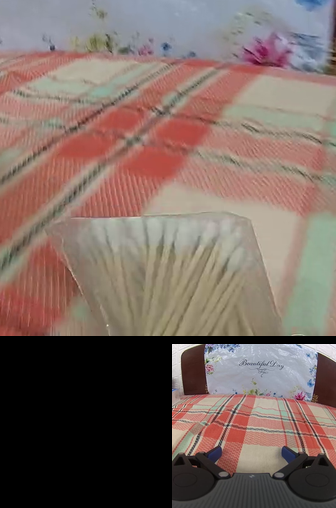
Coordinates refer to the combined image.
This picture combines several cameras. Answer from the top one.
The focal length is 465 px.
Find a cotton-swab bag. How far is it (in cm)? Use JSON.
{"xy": [181, 297], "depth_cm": 13.3}
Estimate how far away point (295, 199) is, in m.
0.246
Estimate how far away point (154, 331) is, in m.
0.125
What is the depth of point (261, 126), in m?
0.319
